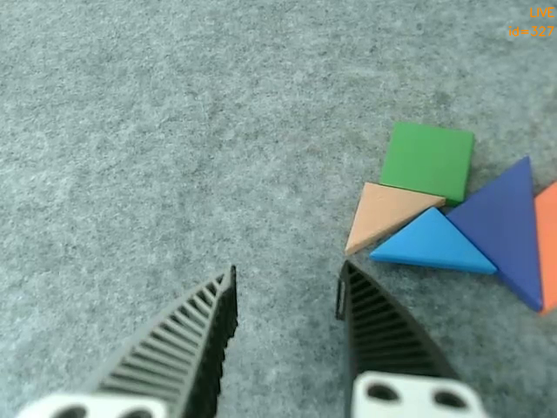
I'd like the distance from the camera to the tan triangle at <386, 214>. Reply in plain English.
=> Maybe 16.1 centimeters.
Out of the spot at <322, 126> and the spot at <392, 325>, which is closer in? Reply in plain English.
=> the spot at <392, 325>
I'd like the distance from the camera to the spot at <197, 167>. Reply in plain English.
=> Its depth is about 20.2 centimeters.
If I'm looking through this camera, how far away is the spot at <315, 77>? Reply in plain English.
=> It's 20.7 centimeters away.
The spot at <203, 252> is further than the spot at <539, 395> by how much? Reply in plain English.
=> Depth difference is 4.9 centimeters.
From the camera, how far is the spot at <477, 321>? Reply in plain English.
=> 14.6 centimeters from the camera.
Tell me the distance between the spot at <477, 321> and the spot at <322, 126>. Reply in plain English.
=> Roughly 11.0 centimeters.
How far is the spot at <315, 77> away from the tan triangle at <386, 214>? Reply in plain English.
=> It comes to 8.9 centimeters.
